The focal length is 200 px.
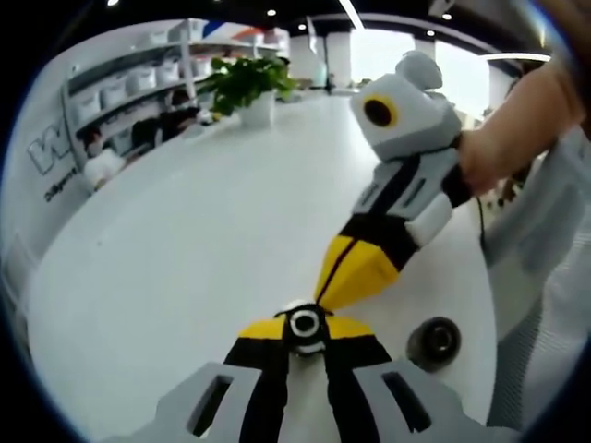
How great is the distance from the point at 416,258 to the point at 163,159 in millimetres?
759

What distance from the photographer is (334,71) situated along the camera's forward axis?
12.435 feet

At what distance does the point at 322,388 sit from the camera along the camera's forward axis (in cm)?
10.0

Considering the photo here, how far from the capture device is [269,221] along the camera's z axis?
0.763 ft

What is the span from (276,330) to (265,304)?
69 mm

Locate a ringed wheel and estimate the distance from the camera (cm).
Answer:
[305,325], 11.4 cm

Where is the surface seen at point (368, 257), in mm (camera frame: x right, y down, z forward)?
(36, 16, 100)

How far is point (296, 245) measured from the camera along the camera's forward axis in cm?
20.1

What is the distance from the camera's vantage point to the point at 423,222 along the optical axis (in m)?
0.092

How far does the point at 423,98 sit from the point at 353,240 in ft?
0.357

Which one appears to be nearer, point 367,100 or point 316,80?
point 367,100

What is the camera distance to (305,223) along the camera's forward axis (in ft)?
0.735

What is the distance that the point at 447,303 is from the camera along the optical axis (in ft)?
0.431

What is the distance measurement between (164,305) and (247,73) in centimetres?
67.3

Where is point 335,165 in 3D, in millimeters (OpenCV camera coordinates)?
(60, -109, 333)

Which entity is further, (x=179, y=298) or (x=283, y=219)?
(x=283, y=219)

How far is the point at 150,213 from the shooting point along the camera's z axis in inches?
10.97

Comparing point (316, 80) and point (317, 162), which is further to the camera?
point (316, 80)
